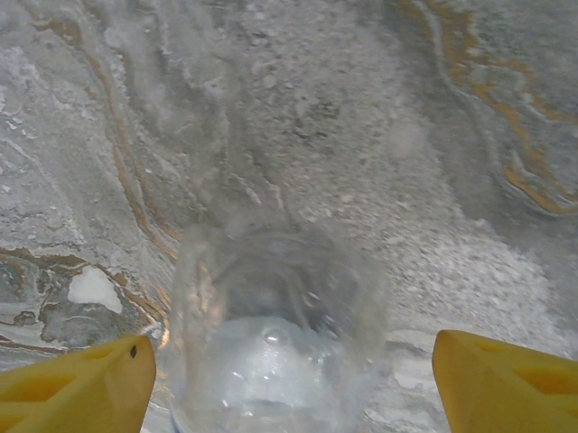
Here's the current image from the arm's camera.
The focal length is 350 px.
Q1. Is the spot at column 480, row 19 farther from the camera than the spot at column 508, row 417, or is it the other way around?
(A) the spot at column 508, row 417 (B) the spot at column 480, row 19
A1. B

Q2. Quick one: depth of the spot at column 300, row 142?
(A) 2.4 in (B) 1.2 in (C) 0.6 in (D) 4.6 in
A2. D

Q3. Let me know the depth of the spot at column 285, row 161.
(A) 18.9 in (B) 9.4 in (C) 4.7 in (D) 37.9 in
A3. C

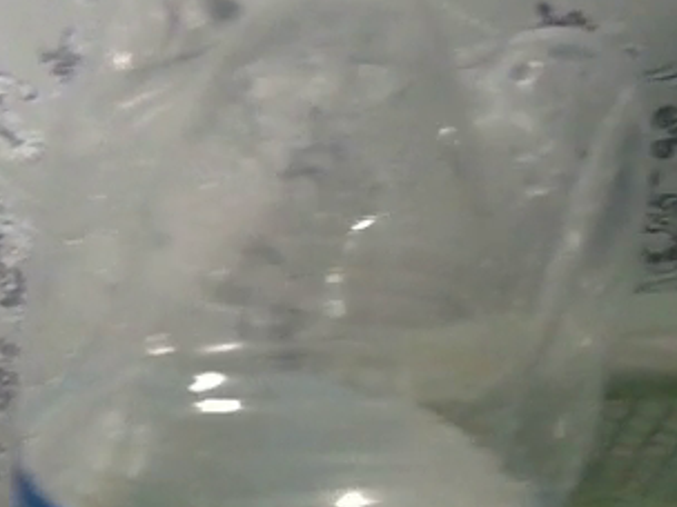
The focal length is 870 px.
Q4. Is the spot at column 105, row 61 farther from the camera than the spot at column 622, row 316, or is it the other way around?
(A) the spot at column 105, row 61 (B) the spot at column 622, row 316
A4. B

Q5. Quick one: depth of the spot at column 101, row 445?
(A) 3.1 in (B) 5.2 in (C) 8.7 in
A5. A

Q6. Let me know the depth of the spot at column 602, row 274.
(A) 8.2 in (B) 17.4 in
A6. A

